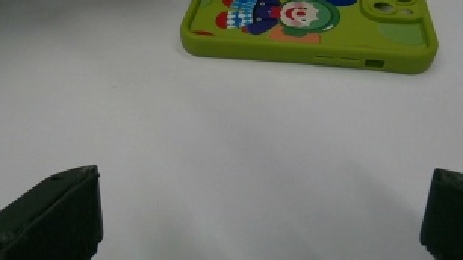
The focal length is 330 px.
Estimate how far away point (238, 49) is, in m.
0.197
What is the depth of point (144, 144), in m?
0.169
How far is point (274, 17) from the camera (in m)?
0.207
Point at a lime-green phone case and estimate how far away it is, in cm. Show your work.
Location: (359, 26)
Edges: (188, 11), (434, 31)
Size in pixels = sqrt((434 - 188)**2 + (31 - 11)**2) = 247 px
Actual size ~ 14.9 cm
Distance from the camera = focal length * actual size / size in pixels = 330 * 14.9 / 247 = 19.9 cm
